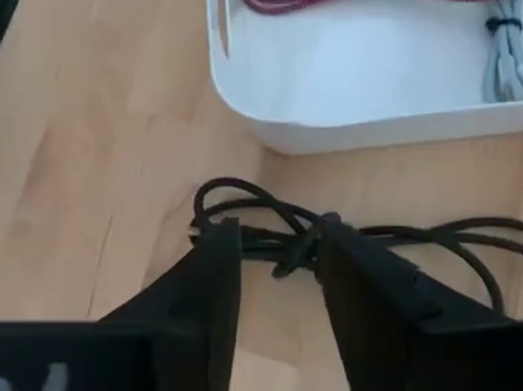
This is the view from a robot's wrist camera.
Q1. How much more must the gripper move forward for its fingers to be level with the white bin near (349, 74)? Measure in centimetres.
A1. 14.8

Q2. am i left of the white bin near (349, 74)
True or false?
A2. True.

